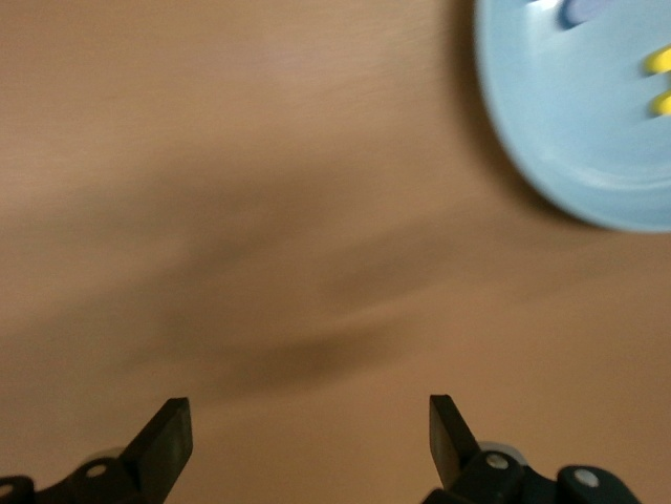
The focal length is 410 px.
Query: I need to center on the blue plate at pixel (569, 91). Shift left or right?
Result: From what I can see, right.
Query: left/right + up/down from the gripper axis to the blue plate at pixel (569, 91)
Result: Move the gripper 0.121 metres right and 0.132 metres up.
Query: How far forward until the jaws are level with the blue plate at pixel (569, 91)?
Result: I'd say 0.041 metres.
